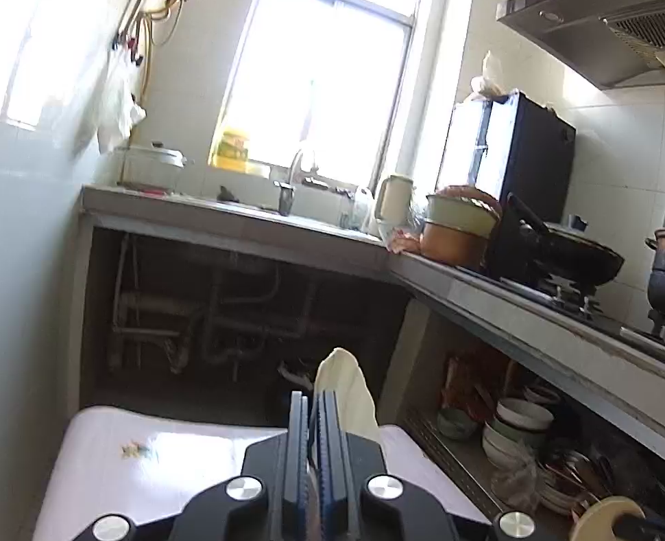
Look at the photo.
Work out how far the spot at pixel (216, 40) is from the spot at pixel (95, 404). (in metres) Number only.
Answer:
1.51
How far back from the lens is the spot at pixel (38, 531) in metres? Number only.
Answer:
0.30
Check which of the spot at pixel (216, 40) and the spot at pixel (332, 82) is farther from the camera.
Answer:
spot at pixel (332, 82)
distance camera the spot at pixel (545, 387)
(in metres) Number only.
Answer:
1.24
